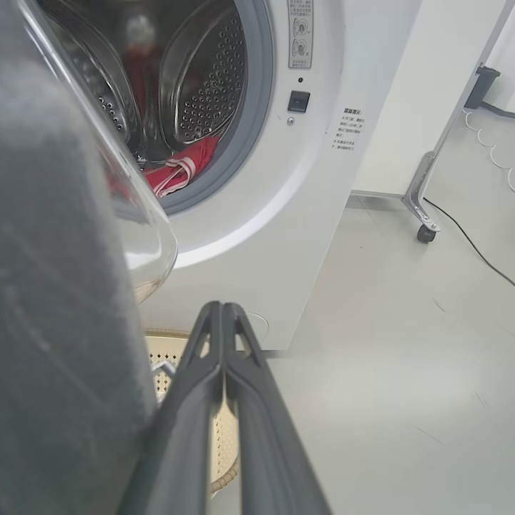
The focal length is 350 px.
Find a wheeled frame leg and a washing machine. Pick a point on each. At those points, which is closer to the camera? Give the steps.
Wheeled frame leg: pixel (412, 197), depth ≈ 118.9 cm
Washing machine: pixel (262, 74), depth ≈ 35.9 cm
Comparison: 35.9 < 118.9
Closer to the camera: washing machine
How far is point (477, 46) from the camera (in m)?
0.886
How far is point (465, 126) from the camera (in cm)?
226.8
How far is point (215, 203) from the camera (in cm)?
45.3
